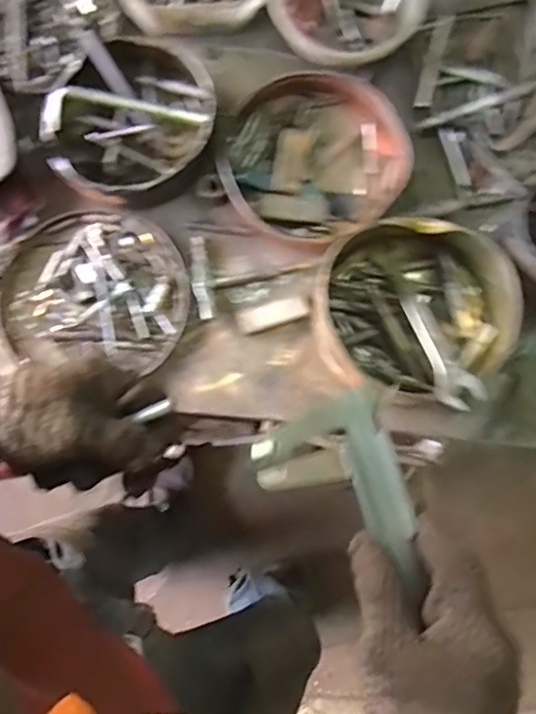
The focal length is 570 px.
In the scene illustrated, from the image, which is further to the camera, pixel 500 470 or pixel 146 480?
pixel 500 470

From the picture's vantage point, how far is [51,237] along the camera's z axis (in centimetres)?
62.6

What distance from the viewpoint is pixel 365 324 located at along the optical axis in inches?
23.97

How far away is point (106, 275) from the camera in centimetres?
61.9

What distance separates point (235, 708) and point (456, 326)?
1.425 ft

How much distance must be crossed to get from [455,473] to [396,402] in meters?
0.89

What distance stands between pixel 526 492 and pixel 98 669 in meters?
1.23

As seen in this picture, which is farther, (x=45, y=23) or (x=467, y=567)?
(x=45, y=23)

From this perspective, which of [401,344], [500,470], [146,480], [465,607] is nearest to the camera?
[465,607]

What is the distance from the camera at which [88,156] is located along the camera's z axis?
0.60 m

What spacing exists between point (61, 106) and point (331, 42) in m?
0.31

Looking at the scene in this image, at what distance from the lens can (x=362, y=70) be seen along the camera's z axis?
658mm

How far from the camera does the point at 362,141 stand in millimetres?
647

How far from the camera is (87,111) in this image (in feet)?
2.02

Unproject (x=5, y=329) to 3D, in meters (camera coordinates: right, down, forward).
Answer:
(-0.286, -0.031, 0.618)

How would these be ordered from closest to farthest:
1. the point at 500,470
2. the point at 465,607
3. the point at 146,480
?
the point at 465,607 < the point at 146,480 < the point at 500,470

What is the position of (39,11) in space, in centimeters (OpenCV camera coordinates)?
(-27.2, -41.3, 64.3)

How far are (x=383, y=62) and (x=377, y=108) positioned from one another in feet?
0.19

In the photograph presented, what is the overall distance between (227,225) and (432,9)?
1.314ft

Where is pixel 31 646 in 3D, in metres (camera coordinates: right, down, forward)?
(-0.145, 0.176, 0.368)

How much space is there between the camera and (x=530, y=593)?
51.24 inches

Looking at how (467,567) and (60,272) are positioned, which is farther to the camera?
(60,272)

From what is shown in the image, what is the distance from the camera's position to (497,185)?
63.7 centimetres
